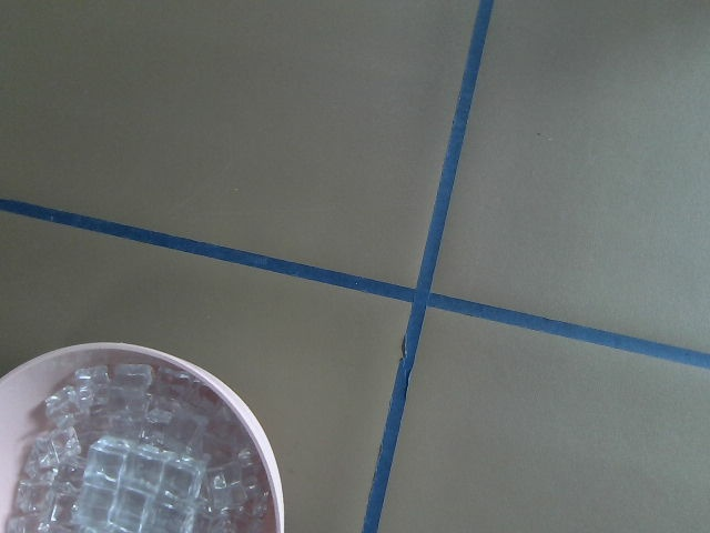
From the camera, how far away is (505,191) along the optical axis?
372mm

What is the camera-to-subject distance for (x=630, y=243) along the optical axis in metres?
0.362

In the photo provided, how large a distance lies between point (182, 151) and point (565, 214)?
289 mm

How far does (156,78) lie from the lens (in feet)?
1.318

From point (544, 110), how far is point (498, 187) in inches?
2.61

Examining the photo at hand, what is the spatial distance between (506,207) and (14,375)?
1.078 feet

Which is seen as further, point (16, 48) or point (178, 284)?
point (16, 48)

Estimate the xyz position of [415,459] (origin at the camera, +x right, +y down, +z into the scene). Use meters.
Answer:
(0.041, 0.136, 0.358)

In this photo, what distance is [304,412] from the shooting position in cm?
36.6

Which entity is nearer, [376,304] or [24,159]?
[376,304]

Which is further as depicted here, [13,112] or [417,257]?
[13,112]

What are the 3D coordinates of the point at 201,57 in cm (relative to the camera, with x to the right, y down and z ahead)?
(-12.1, -16.2, 40.1)

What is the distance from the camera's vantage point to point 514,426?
35.6 cm

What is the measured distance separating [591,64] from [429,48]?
0.391 feet

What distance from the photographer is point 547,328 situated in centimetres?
36.1

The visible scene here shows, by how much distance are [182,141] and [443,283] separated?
22.6 centimetres

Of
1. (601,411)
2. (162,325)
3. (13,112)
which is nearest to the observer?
(601,411)

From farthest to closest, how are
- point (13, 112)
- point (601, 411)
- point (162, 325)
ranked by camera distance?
point (13, 112)
point (162, 325)
point (601, 411)

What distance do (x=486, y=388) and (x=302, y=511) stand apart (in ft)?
0.509

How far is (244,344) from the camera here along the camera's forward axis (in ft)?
1.230

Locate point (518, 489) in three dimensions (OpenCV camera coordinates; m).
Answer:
(0.111, 0.154, 0.351)

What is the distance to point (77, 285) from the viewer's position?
38.9 centimetres

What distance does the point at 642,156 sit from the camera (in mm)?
367
